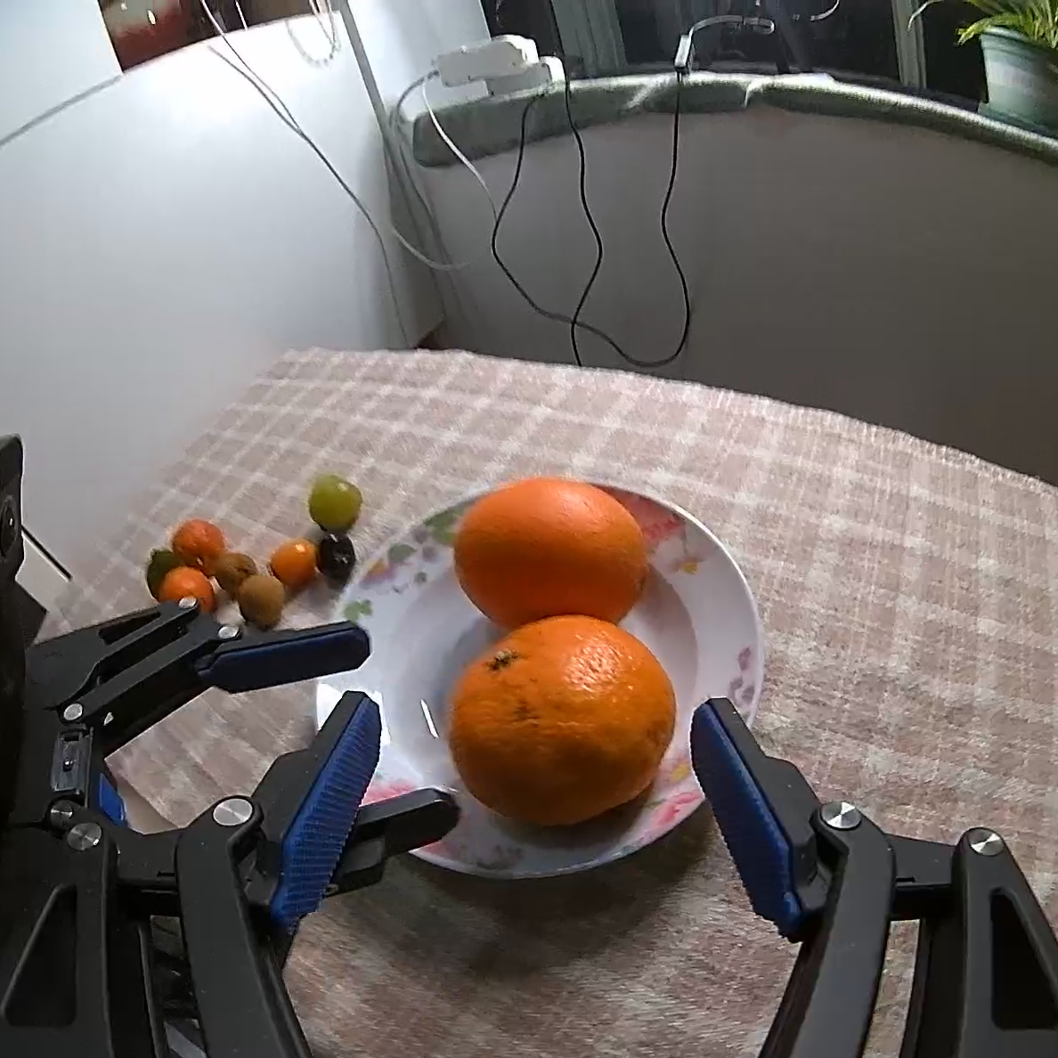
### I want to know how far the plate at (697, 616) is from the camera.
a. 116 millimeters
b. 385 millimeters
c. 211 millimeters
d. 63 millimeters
c. 211 millimeters

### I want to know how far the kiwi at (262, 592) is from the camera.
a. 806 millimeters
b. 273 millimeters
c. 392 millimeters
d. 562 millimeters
b. 273 millimeters

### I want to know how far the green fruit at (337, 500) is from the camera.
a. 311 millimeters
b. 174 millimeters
a. 311 millimeters

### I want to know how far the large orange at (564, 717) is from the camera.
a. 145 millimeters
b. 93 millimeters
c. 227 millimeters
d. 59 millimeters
a. 145 millimeters

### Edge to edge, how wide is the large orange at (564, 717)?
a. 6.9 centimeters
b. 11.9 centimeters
a. 6.9 centimeters

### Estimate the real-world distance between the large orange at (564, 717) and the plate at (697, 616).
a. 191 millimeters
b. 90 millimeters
b. 90 millimeters

